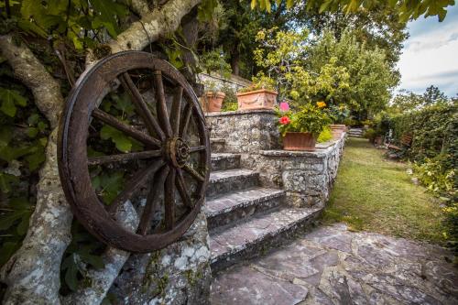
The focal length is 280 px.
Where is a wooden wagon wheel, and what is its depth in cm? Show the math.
Location: (155, 159)
Opposite edges: (127, 51), (146, 251)
Size in pixels = sqrt((146 - 127)^2 + (251 - 51)^2) = 201 px
Real size ≈ 92.7 cm
Depth = focal length * real size / size in pixels = 280 * 92.7 / 201 = 129.1 cm
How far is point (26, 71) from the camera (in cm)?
113.1
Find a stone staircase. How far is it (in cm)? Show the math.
Location: (246, 212)
Opposite edges: (211, 139), (270, 247)
Size in pixels = sqrt((270 - 211)^2 + (247 - 139)^2) = 123 px
Real size ≈ 107.4 cm
Depth = focal length * real size / size in pixels = 280 * 107.4 / 123 = 244.5 cm
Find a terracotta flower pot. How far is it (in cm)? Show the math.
Location: (256, 99)
Opposite edges: (237, 101), (276, 97)
Size in pixels = sqrt((276 - 237)^2 + (101 - 97)^2) = 39 px
Real size ≈ 49.3 cm
Depth = focal length * real size / size in pixels = 280 * 49.3 / 39 = 353.9 cm
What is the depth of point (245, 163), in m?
3.220
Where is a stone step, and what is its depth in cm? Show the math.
Location: (258, 234)
Opposite edges: (212, 255), (321, 209)
Size in pixels = sqrt((321 - 212)^2 + (255 - 209)^2) = 118 px
Real size ≈ 94.5 cm
Depth = focal length * real size / size in pixels = 280 * 94.5 / 118 = 224.2 cm
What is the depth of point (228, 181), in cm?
268.8
